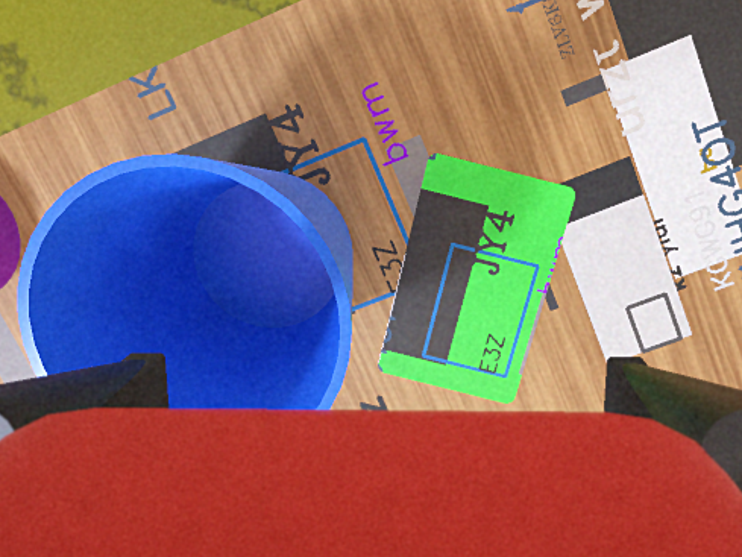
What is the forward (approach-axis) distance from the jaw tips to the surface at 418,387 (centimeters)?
12.0 cm from the fingertips.
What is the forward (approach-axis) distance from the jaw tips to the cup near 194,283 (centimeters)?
11.5 cm from the fingertips.
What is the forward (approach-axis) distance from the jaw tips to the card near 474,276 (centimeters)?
11.7 cm from the fingertips.
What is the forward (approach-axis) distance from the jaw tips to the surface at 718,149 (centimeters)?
11.3 cm from the fingertips.
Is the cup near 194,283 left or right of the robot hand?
Looks like left.
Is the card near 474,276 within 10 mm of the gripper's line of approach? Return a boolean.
false
